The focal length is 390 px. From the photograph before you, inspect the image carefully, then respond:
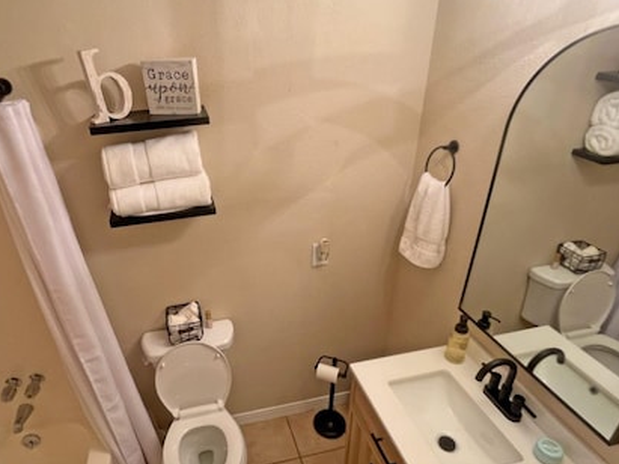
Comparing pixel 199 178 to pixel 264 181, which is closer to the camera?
pixel 199 178

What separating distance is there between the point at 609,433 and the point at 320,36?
146cm

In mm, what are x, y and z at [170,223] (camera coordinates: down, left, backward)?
(-32, 573, -1527)

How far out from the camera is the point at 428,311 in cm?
187

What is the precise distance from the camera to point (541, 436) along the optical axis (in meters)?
1.30

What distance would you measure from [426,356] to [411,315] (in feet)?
1.32

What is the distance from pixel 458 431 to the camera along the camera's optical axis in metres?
1.46

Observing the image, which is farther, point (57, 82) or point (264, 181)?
point (264, 181)

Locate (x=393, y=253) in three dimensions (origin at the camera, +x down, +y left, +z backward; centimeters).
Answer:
(11, -39, -203)

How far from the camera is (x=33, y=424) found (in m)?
1.70

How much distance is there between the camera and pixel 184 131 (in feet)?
4.59

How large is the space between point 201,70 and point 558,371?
4.83ft

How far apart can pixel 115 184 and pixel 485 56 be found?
129cm

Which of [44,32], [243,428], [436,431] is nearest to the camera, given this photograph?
[44,32]

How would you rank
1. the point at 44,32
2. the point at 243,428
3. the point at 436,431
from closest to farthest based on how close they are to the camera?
1. the point at 44,32
2. the point at 436,431
3. the point at 243,428

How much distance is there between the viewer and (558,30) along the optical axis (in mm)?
1201

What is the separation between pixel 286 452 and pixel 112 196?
1617 mm

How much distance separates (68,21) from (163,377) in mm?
1405

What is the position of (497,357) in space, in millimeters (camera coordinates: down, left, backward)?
(447, -639, -1489)

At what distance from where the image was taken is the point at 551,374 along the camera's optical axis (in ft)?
4.24

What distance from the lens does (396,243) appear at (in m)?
2.00

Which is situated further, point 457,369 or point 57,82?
point 457,369

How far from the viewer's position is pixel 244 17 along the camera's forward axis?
52.5 inches
